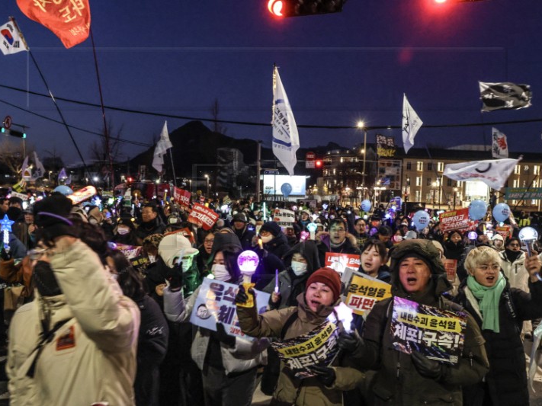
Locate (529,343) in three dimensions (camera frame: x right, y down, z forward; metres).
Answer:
(4.45, 2.43, 6.94)

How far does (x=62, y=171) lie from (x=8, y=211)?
16.2 m

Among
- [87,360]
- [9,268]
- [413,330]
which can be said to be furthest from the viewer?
[9,268]

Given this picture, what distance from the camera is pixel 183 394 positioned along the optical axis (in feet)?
13.3

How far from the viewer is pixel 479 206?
38.4 ft

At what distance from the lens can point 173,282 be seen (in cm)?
328

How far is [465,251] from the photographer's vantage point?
817 cm

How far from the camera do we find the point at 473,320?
8.93ft

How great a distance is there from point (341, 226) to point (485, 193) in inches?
3231

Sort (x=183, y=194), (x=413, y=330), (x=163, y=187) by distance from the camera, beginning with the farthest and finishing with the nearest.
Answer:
(x=163, y=187), (x=183, y=194), (x=413, y=330)

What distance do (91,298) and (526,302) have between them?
3.41 metres

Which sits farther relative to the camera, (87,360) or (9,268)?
(9,268)

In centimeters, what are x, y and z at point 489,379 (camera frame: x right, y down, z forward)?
(182, 147, 335)

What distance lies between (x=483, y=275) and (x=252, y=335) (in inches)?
83.3

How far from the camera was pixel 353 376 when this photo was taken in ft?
8.88

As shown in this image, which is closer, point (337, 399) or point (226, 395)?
point (337, 399)

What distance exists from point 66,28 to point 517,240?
890 cm

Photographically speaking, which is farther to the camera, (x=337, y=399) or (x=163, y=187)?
(x=163, y=187)

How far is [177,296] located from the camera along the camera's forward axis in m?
3.31

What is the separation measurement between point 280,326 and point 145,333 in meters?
1.05

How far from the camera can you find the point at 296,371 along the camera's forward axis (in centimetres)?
273

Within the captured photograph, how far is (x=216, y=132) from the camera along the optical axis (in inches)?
1931

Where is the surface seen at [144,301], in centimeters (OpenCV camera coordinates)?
(-98, 76, 305)
